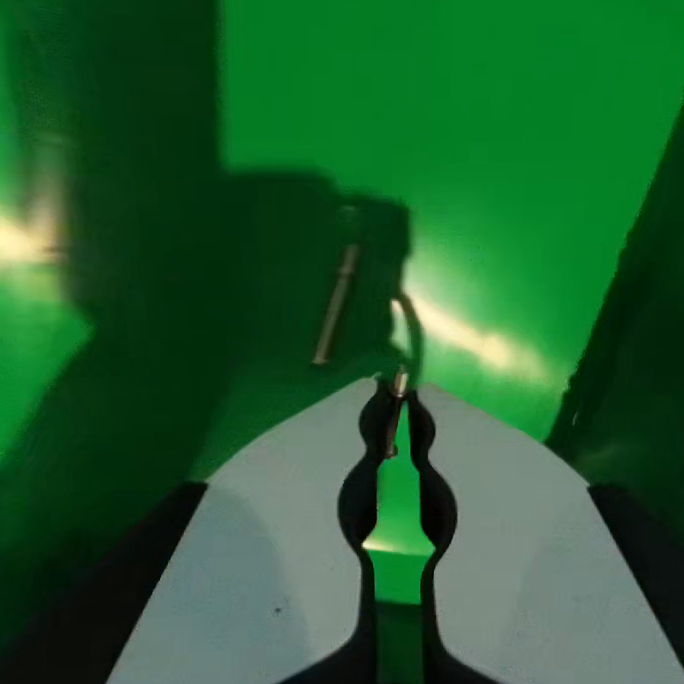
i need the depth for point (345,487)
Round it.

4 in

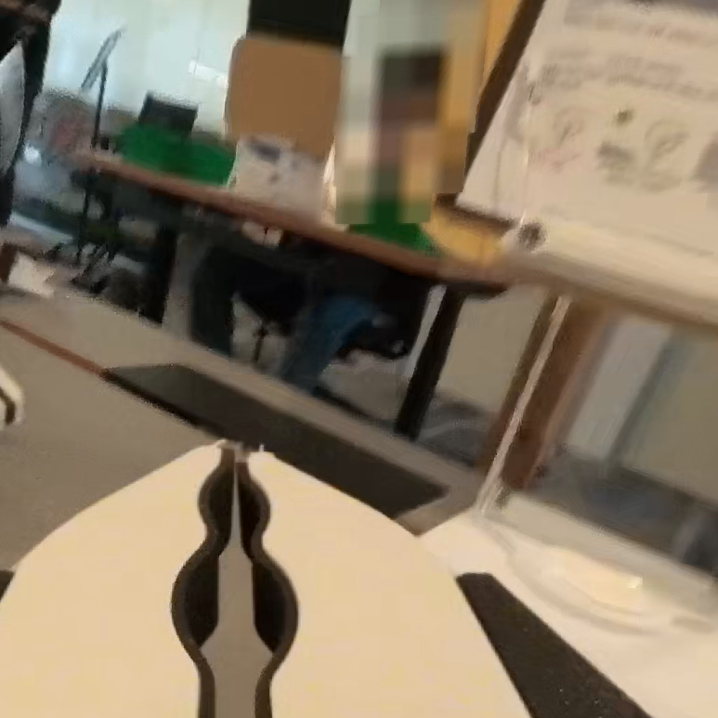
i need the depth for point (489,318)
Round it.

162 in

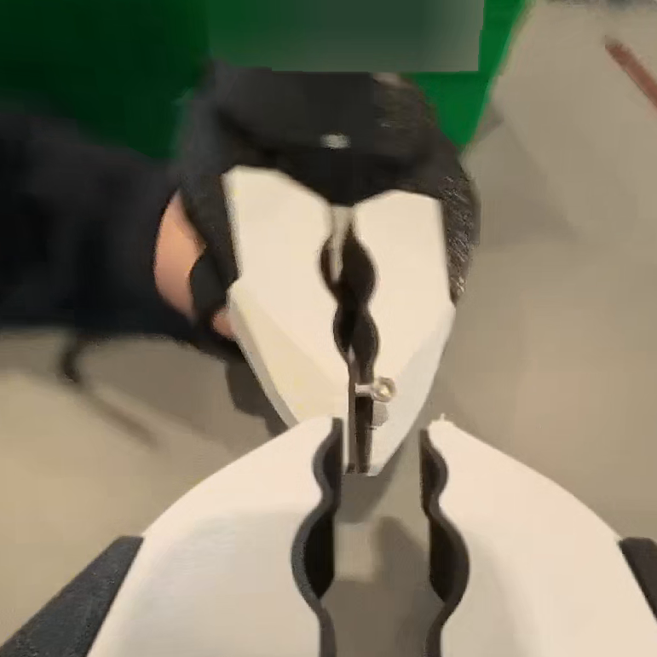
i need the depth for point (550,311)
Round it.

14 in

